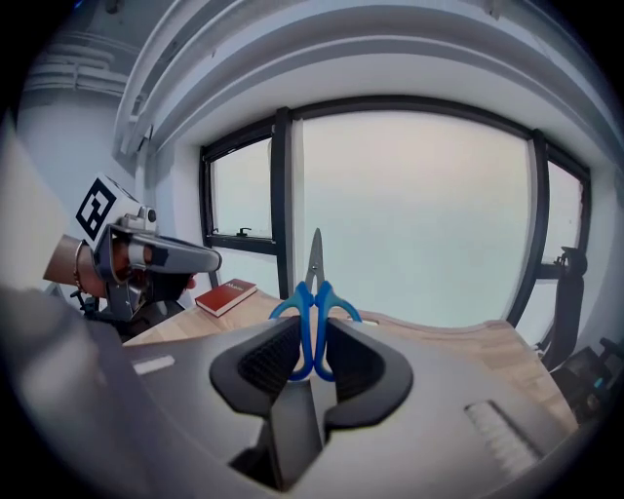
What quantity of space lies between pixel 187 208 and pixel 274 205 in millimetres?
895

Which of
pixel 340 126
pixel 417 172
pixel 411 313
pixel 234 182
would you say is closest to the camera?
pixel 417 172

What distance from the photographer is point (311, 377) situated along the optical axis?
268 mm

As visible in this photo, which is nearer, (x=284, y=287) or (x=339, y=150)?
(x=339, y=150)

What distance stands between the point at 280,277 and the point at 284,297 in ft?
0.511

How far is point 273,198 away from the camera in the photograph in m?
0.848

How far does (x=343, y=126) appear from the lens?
70.4cm

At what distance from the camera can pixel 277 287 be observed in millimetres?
1058

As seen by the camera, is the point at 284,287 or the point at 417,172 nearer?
the point at 417,172

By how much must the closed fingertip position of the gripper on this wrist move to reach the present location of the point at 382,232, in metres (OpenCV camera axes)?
(0.384, -0.131, 0.667)

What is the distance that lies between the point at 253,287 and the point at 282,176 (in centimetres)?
62.7

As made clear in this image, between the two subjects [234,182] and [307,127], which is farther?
[234,182]

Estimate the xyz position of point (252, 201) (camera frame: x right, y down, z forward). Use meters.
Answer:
(-0.474, -0.341, 1.031)

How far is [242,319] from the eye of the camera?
0.491 m

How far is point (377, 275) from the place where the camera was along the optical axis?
834mm

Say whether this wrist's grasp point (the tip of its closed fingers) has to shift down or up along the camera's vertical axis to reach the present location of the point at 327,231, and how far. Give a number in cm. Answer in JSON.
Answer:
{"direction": "up", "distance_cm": 14.5}

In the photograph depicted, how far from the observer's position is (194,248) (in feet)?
0.476

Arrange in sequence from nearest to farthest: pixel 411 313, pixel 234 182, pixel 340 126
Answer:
pixel 340 126 → pixel 411 313 → pixel 234 182

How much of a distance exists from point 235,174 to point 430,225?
55.01 inches

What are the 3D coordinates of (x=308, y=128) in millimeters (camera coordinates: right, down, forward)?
(-40, -741, 773)

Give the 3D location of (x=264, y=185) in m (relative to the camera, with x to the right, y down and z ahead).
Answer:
(-0.352, -0.426, 0.956)

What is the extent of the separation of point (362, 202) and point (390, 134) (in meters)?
0.414

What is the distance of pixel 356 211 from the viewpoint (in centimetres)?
80.1

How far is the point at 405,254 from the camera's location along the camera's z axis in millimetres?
753

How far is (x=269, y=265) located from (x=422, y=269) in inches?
39.25

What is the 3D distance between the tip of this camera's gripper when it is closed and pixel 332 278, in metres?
0.861

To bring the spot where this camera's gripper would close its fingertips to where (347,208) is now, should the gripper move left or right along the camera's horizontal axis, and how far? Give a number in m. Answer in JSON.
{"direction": "right", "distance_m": 0.193}
